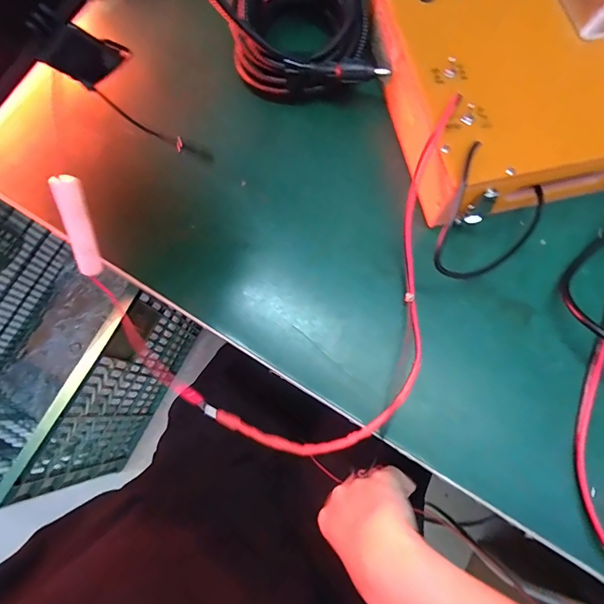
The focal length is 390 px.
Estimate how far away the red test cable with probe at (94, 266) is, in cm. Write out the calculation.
Opposite edges: (49, 181), (421, 181)
Actual size ≈ 24.1 cm
Apparent size = 421 - 49 = 372 px
Depth = focal length · actual size / apparent size = 390 · 24.1 / 372 = 25.3 cm
